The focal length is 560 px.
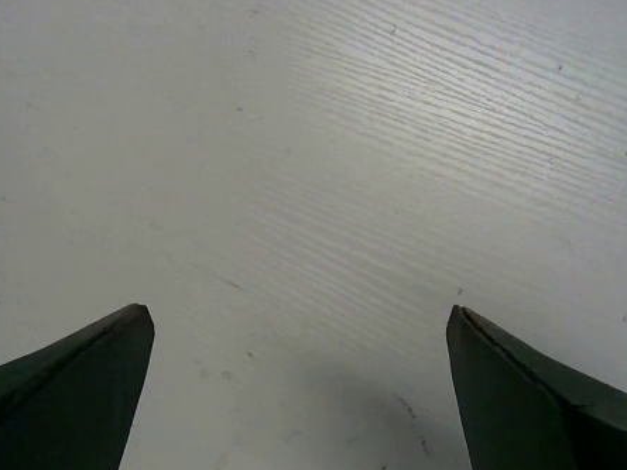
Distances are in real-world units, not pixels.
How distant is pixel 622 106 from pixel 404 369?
0.161m

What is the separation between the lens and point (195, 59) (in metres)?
0.314

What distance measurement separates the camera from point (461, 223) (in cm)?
27.2

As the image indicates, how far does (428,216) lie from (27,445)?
0.221 m

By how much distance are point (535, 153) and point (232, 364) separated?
0.196 metres

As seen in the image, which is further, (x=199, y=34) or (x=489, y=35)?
(x=199, y=34)

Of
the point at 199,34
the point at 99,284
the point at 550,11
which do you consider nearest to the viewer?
the point at 550,11

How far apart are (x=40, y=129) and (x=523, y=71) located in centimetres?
28.5

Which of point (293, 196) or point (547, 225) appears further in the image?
point (293, 196)

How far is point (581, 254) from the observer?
0.838ft

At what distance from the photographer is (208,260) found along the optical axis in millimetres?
316

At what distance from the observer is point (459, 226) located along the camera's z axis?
27.3 cm

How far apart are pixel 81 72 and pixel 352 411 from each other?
25.5 cm

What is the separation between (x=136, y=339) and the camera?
139 mm

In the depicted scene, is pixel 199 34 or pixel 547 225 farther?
pixel 199 34

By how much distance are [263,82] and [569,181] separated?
164mm

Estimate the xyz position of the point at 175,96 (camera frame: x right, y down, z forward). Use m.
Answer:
(-0.078, -0.079, 0.319)

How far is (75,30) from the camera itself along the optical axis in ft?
1.112

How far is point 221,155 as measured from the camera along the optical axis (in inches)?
12.28

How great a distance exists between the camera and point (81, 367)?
0.350ft

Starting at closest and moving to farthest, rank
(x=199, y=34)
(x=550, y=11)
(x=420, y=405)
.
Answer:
1. (x=550, y=11)
2. (x=420, y=405)
3. (x=199, y=34)

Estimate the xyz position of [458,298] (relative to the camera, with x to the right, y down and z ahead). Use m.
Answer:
(0.072, 0.032, 0.274)

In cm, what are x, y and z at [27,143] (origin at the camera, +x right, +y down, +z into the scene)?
(-18.1, -5.8, 35.4)
